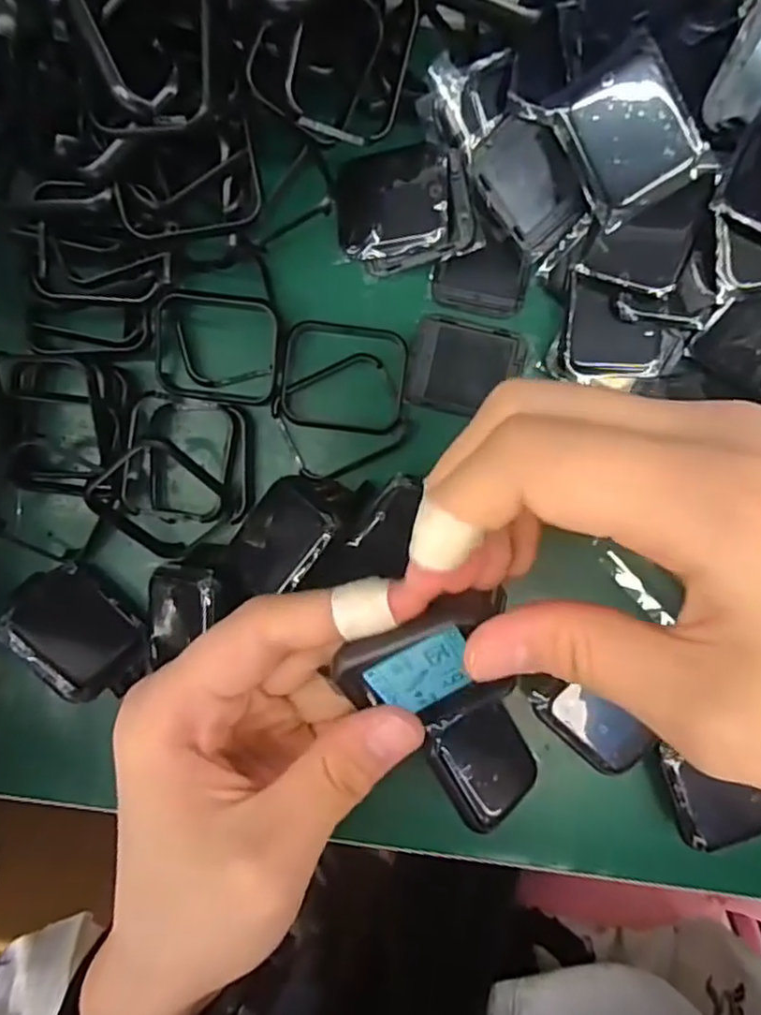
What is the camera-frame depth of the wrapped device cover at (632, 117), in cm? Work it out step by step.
Edges: (594, 69), (662, 197)
Actual size across the line of sight ≈ 4.5 cm
Apparent size = √((662 − 594)² + (197 − 69)²) = 145 px
Focal length ≈ 640 px
Depth = focal length × actual size ÷ apparent size = 640 × 4.5 ÷ 145 = 19.9 cm
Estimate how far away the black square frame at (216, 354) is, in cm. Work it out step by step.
Edges: (154, 346), (278, 346)
Actual size across the line of sight ≈ 4.4 cm
Apparent size = 278 − 154 = 124 px
Depth = focal length × actual size ÷ apparent size = 640 × 4.4 ÷ 124 = 22.7 cm
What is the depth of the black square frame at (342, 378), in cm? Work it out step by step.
Edges: (282, 370), (403, 386)
Actual size across the line of sight ≈ 4.4 cm
Apparent size = √((403 − 282)² + (386 − 370)²) = 122 px
Depth = focal length × actual size ÷ apparent size = 640 × 4.4 ÷ 122 = 23.1 cm
